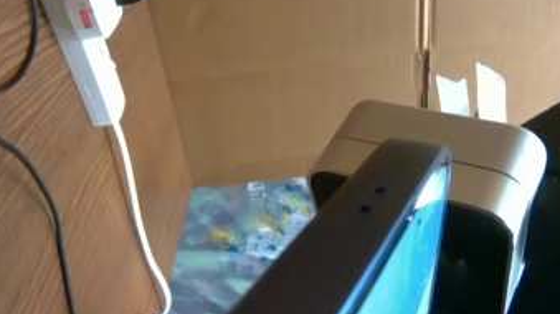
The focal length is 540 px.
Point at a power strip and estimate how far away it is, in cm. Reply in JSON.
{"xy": [81, 9], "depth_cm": 47.9}
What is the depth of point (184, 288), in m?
1.206
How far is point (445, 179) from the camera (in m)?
0.090
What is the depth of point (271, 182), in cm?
106.0
